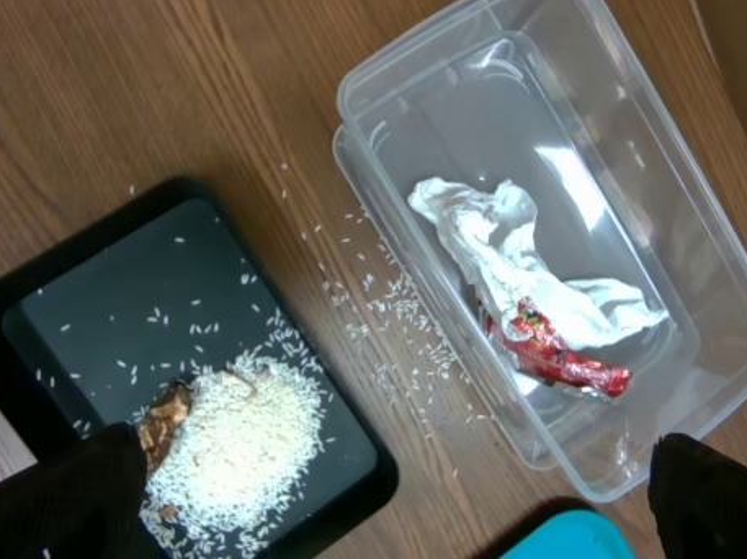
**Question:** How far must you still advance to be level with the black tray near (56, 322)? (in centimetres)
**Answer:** 24.3 cm

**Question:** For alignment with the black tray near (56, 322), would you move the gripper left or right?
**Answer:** left

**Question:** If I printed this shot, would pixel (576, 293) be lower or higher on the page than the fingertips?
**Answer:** higher

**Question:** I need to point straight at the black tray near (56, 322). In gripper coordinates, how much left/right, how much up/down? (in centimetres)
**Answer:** left by 24.2 cm, down by 12.5 cm

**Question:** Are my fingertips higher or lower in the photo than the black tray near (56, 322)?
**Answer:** lower

